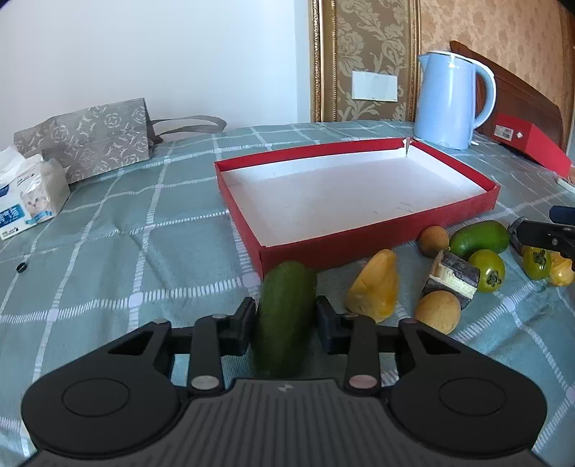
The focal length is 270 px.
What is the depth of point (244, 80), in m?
0.67
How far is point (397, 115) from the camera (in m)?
0.78
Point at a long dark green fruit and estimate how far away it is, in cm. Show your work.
Position in the image: (286, 316)
Edge pixels: (257, 316), (312, 325)
Size in pixels = √((312 - 257)² + (325 - 316)²) = 56 px
Real size ≈ 2.8 cm
Distance = focal length · real size / size in pixels = 270 · 2.8 / 56 = 13.5 cm
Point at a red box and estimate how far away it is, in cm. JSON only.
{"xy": [359, 248], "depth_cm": 20.0}
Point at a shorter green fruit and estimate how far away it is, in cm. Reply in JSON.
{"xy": [479, 240], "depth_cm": 19.2}
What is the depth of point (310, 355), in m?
0.15
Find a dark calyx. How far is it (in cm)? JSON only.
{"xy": [493, 279], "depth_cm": 15.5}
